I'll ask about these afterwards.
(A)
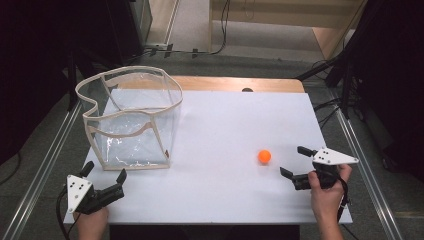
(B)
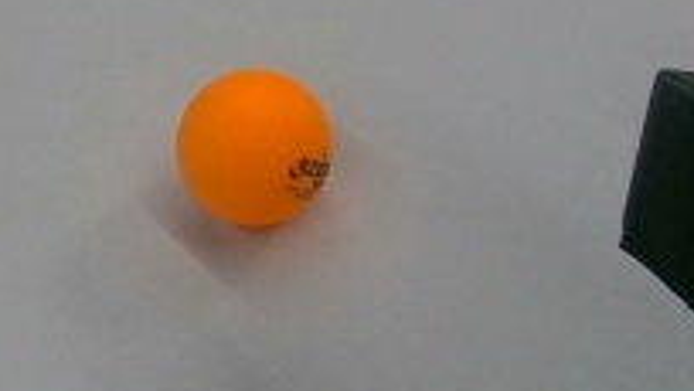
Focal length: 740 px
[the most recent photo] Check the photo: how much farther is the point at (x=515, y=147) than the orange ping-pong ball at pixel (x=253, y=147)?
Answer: 5.2 centimetres
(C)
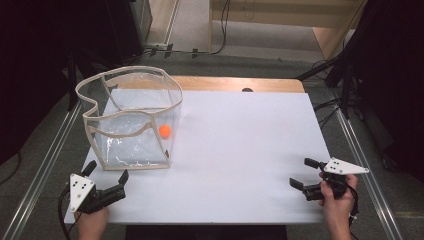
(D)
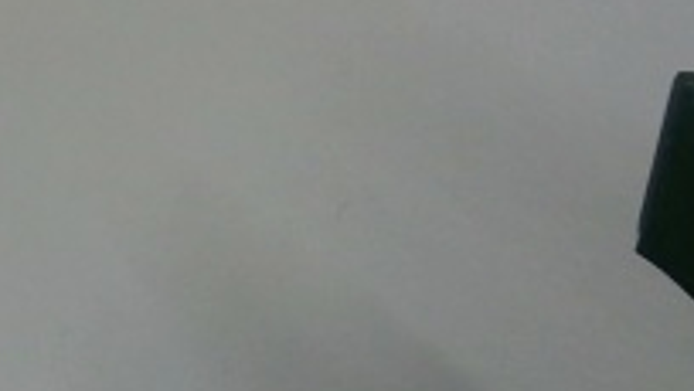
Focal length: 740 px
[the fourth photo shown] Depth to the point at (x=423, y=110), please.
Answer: 18.4 centimetres
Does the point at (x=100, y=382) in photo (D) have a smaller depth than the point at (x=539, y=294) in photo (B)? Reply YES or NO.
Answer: YES
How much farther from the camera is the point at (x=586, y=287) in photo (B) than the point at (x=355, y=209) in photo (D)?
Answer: 3.4 centimetres
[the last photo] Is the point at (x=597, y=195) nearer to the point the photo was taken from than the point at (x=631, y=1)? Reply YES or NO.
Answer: YES
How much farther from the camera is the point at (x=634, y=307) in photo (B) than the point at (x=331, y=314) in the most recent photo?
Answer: 4.7 centimetres
